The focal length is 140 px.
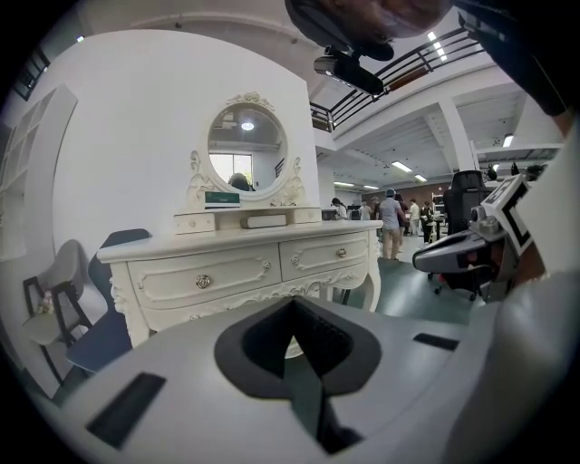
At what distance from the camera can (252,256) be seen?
310 millimetres

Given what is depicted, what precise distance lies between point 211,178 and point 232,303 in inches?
20.44

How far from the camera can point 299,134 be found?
727 millimetres

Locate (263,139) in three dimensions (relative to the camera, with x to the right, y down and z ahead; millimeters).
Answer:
(-150, -510, 652)

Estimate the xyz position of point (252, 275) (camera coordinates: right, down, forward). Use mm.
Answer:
(-92, 102, 313)

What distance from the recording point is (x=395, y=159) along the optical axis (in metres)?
2.965

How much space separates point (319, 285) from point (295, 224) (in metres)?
0.315

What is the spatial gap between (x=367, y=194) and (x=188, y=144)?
5.472 metres

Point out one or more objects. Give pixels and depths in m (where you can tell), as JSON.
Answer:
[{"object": "oval mirror", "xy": [246, 149]}, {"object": "white carved dressing table", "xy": [236, 246], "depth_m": 0.287}, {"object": "blue chair", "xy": [101, 336]}]

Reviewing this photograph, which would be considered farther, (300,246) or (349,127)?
(349,127)

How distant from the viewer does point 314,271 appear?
39.5cm

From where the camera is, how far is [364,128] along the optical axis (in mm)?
1877

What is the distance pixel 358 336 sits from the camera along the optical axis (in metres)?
0.051

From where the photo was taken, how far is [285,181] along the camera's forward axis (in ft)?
2.295

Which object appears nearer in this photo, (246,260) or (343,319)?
(343,319)

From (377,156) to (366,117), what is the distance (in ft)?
5.144

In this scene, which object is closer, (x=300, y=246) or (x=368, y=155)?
(x=300, y=246)

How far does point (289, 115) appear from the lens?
684 millimetres
